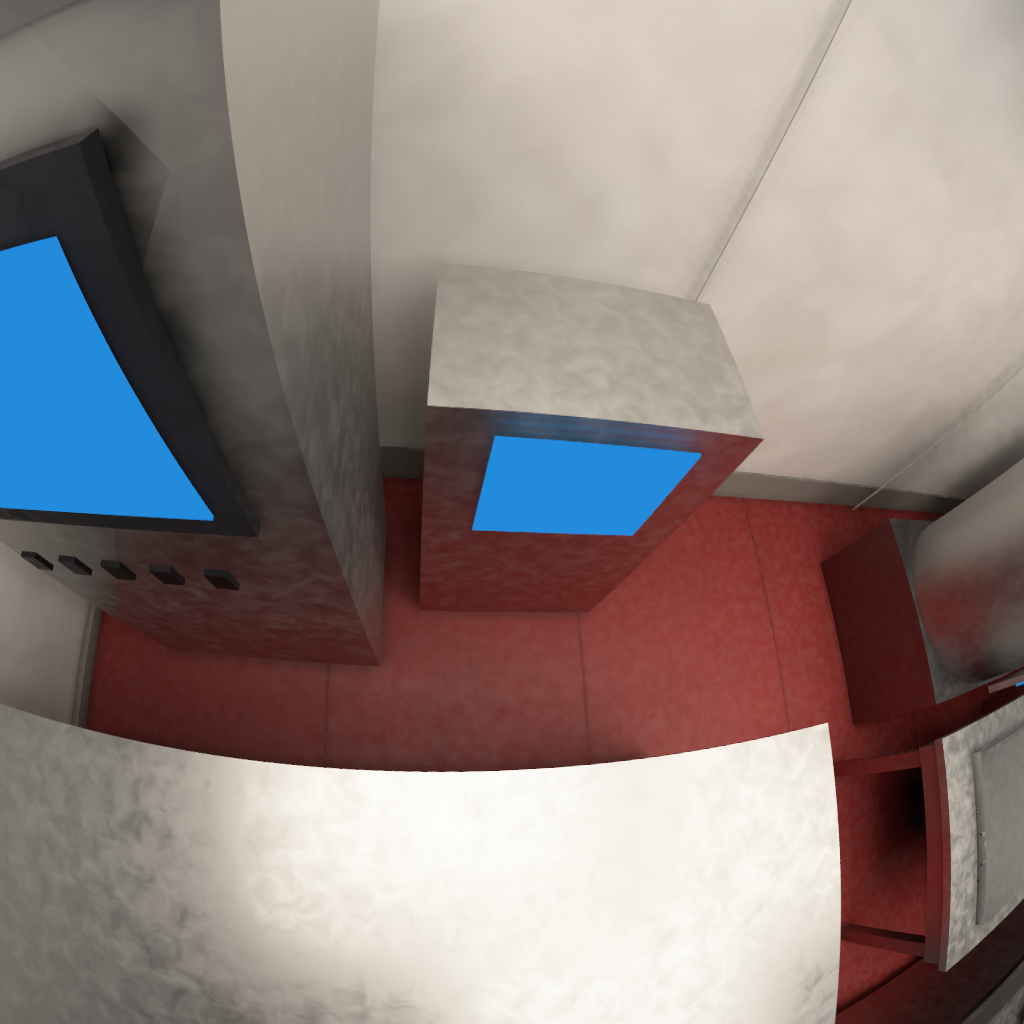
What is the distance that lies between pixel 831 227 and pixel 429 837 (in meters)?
1.790

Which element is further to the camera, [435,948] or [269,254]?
[435,948]

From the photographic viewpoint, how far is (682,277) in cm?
131.0

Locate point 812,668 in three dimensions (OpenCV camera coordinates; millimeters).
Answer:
(1487, 774, 2116)

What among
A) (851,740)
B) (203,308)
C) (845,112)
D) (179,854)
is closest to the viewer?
(203,308)

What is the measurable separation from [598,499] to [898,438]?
6.581ft

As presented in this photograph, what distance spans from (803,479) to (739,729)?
1332 millimetres

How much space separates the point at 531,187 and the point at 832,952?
6.601ft

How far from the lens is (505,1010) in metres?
0.613

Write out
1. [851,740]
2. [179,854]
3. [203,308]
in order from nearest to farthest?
[203,308] < [179,854] < [851,740]

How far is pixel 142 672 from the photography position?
1.591 m

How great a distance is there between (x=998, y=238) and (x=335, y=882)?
253.3 cm

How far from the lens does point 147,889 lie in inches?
23.15

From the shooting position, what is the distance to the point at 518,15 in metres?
0.665

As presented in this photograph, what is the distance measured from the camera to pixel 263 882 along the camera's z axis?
662mm

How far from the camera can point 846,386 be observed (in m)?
1.718

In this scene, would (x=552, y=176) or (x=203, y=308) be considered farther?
(x=552, y=176)

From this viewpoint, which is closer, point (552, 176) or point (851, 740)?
point (552, 176)

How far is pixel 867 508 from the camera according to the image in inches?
106.13

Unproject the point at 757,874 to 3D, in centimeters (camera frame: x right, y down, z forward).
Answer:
(52.6, 77.7, 79.9)

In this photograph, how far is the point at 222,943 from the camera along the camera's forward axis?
57.8cm

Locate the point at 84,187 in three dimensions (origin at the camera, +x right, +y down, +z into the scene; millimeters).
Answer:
(-292, -222, 205)

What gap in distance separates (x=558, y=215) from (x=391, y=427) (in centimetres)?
106.0
